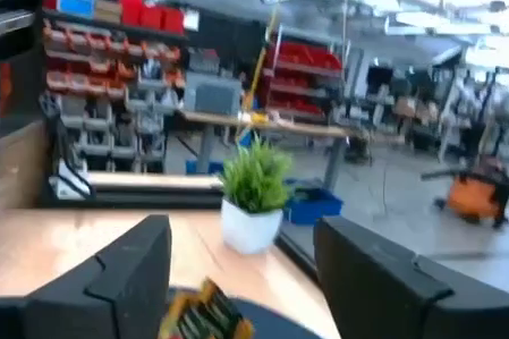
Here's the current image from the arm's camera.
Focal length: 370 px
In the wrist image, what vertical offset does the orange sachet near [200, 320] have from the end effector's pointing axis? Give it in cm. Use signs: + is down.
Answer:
+15.7
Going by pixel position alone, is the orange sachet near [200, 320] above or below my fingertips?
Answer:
below
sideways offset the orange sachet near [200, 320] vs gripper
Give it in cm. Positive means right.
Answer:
-1.6
